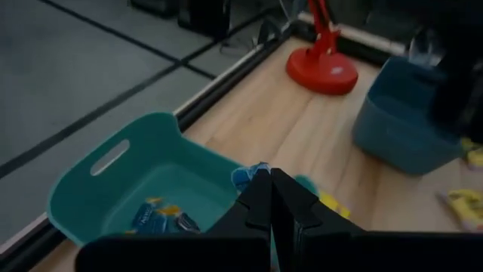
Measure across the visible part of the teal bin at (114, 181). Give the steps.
True size ≈ 16.3 cm
Opposite edges: (54, 187), (238, 164)
Size in the image = √((238 - 54)² + (187 - 164)²) = 185 px
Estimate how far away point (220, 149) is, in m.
0.345
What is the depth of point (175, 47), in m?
2.130
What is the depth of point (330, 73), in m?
0.475
